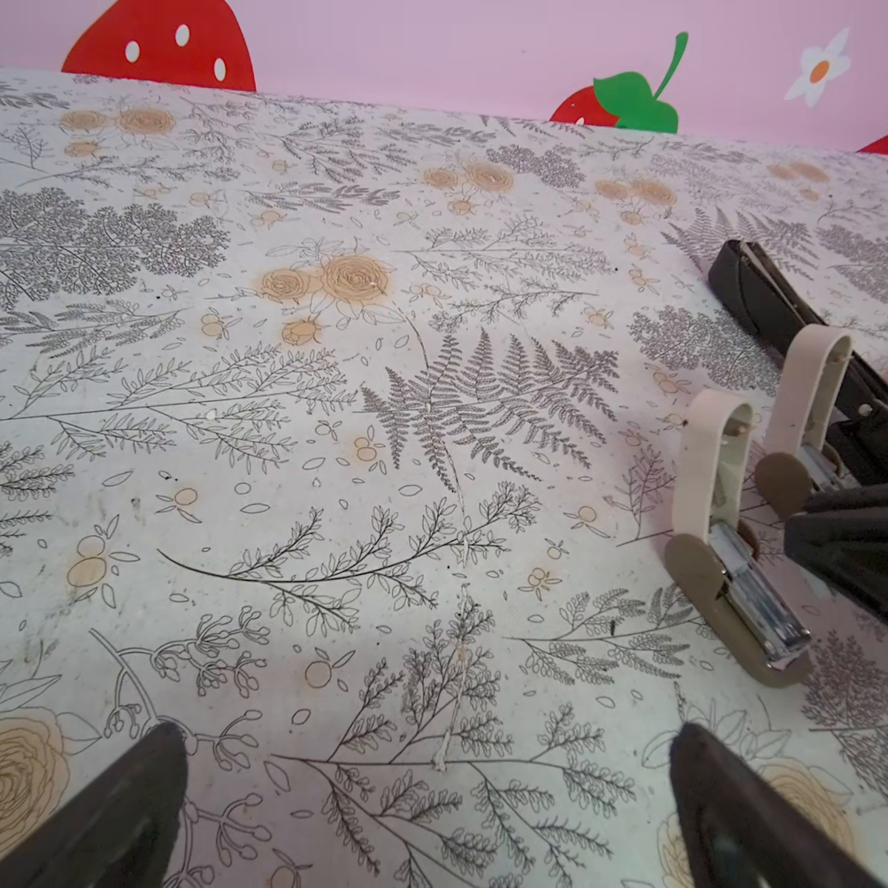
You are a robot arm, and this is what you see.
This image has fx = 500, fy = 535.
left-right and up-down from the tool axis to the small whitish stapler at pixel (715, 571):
117 millimeters to the right, 39 millimeters down
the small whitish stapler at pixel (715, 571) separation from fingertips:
158 millimeters
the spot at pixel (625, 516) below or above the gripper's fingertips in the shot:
above
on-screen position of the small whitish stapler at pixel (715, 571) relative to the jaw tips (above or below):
above
